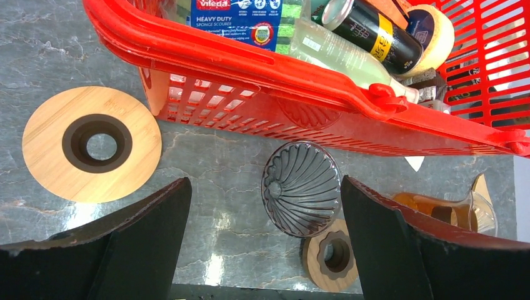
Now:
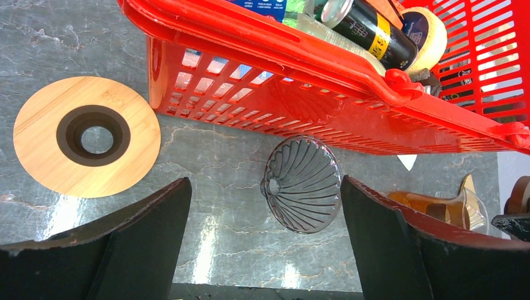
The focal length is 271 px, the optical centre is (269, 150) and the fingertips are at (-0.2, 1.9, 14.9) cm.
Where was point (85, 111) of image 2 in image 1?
[89, 120]
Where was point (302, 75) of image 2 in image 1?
[281, 93]
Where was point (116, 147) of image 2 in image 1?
[119, 154]
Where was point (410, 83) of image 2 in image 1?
[394, 97]
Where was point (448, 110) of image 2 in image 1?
[439, 120]
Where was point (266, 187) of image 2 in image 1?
[263, 192]
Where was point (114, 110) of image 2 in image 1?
[117, 119]
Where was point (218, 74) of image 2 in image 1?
[207, 87]
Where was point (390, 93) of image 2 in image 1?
[372, 108]
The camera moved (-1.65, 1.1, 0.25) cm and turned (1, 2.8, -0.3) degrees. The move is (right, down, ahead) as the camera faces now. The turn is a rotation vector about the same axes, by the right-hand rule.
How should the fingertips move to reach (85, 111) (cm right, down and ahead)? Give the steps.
Same point in image 1: (89, 120)
Lens distortion: small
Corrected for the turn = (89, 120) rotated by (-1, -2.8, 0.3) degrees = (70, 123)
Shift in x = 70 − 85 = -15 px
Pixels from centre = 70 − 269 = -199 px
Depth = (focal length × move right − pixels from centre × move ahead) / shift = (271 × (-1.65) − (-199) × 0.25) / (-15) = (-447.15 − (-49.75)) / (-15) = -397.4 / (-15) = 26.5 cm
Right of the camera ≈ -18.2 cm
Down from the camera ≈ -3.9 cm
Offset = (right, down, depth) − fingertips = (-18.2, -3.9, 26.5) − (-0.2, 1.9, 14.9) = (-18.0, -5.8, 11.6) cm
Is that point where the fingertips would close? no
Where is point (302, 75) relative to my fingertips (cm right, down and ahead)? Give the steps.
Same point in image 1: (281, 93)
Lens distortion: small
Corrected for the turn = (281, 93) rotated by (-1, -2.8, 0.3) degrees = (268, 98)
Shift in x = 268 − 302 = -34 px
Pixels from centre = 268 − 269 = -1 px
Depth = (focal length × move right − pixels from centre × move ahead) / shift = (271 × (-1.65) − (-1) × 0.25) / (-34) = (-447.15 − (-0.25)) / (-34) = -446.9 / (-34) = 13.1 cm
Right of the camera = (x − centre x) × depth / focal length = (302 − 269) × 13.1 / 271 = 1.6 cm
Down from the camera = (y − centre y) × depth / focal length = (75 − 150) × 13.1 / 271 = -3.6 cm
Offset = (right, down, depth) − fingertips = (1.6, -3.6, 13.1) − (-0.2, 1.9, 14.9) = (1.8, -5.5, -1.8) cm
Is that point where the fingertips would close? no
